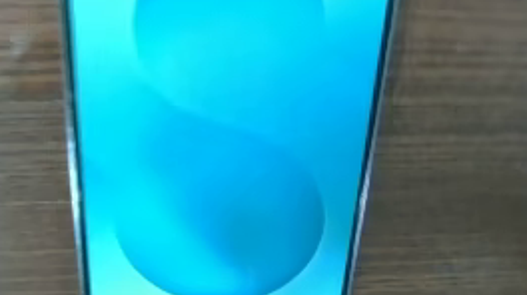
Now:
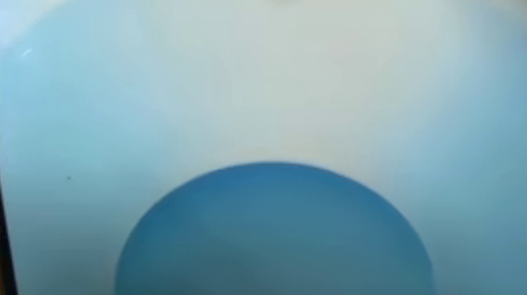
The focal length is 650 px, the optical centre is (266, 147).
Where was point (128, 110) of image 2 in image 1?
out of view
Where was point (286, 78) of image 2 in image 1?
out of view
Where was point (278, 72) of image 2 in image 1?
out of view
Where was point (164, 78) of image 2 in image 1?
out of view
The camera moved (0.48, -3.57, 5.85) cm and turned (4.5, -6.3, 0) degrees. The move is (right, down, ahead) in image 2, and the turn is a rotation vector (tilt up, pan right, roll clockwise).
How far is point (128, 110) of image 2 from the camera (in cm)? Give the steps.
In image 1: out of view, so can't triangulate
Estimated depth ≈ 7.2 cm
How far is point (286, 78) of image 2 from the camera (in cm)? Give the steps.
In image 1: out of view, so can't triangulate
Estimated depth ≈ 7.0 cm
